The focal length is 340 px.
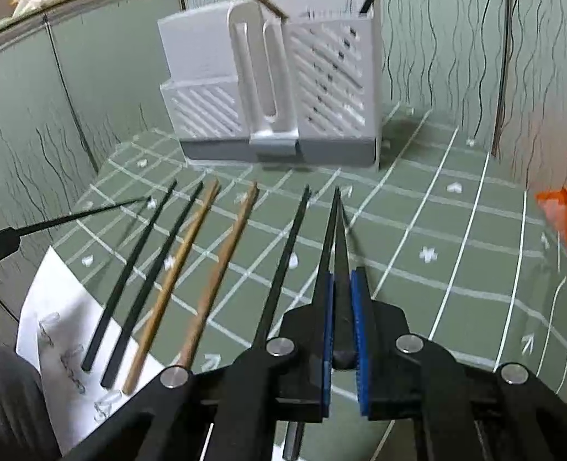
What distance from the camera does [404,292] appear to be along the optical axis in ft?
0.750

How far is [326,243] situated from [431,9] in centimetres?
57.9

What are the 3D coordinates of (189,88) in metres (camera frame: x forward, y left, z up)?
(0.335, 0.106, 0.150)

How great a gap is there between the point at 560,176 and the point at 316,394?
2.586ft

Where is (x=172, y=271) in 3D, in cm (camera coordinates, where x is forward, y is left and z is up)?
(27.8, 9.5, -3.6)

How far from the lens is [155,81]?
900 millimetres

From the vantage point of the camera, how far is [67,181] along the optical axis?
765 millimetres

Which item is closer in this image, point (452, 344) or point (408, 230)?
point (452, 344)

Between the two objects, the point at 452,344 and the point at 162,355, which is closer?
the point at 452,344

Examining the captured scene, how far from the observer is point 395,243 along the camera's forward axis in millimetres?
264

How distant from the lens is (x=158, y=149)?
0.471m

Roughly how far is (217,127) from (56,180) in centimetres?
64.3

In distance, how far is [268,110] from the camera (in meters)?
0.333

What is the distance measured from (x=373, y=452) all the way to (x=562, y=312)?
185 millimetres

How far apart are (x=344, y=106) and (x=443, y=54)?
0.455 metres

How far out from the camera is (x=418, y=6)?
538 mm

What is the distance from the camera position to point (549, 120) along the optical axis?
0.507 meters

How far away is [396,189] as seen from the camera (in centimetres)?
31.5

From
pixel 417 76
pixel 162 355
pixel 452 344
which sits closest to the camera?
pixel 452 344

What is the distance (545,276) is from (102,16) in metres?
1.026

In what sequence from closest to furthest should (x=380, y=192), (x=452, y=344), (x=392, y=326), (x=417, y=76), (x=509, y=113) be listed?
(x=392, y=326) < (x=452, y=344) < (x=380, y=192) < (x=509, y=113) < (x=417, y=76)

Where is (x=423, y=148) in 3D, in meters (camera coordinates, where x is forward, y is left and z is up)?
(0.362, -0.162, 0.095)

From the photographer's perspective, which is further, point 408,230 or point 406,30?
point 406,30
